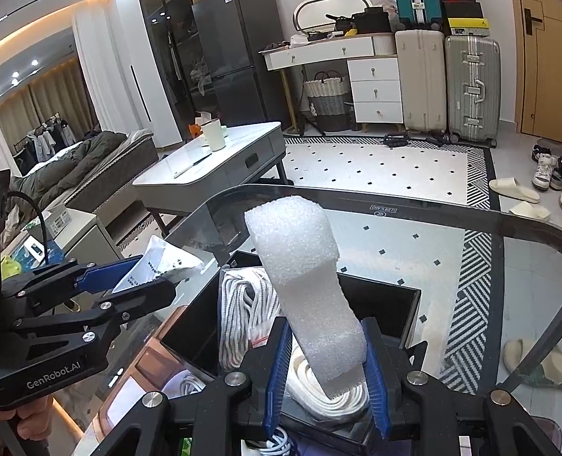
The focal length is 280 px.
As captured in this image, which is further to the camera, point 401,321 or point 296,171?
point 296,171

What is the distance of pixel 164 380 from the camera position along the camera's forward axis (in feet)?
0.816

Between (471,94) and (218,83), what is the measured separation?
196.1 centimetres

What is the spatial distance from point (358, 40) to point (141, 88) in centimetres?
252.9

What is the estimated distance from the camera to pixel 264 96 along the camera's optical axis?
207.2 centimetres

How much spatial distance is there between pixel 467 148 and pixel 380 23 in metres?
0.986

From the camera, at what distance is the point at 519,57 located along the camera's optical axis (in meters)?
1.153

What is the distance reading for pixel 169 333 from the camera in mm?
207

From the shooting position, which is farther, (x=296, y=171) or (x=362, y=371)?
(x=296, y=171)

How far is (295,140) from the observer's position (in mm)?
2088

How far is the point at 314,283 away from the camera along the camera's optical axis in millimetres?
92

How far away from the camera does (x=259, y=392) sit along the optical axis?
7.0 centimetres

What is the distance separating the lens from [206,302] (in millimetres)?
240

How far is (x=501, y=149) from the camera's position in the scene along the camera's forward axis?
1313mm

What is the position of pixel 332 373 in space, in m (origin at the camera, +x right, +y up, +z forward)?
(0.018, -0.055, 0.094)

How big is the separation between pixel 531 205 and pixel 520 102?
47.66 inches

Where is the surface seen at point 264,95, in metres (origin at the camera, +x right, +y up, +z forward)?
(-0.166, 1.062, 2.061)

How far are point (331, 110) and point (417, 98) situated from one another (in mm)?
653

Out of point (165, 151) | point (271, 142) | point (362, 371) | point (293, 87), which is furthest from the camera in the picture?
point (165, 151)

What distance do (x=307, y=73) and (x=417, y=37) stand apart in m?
1.144

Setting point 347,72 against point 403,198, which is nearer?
point 403,198

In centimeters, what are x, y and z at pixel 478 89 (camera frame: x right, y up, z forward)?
(109.3, 86.2, 118.8)

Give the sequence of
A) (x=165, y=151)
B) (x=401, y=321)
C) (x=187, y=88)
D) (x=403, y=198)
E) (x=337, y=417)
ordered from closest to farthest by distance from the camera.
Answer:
(x=337, y=417) < (x=401, y=321) < (x=403, y=198) < (x=187, y=88) < (x=165, y=151)
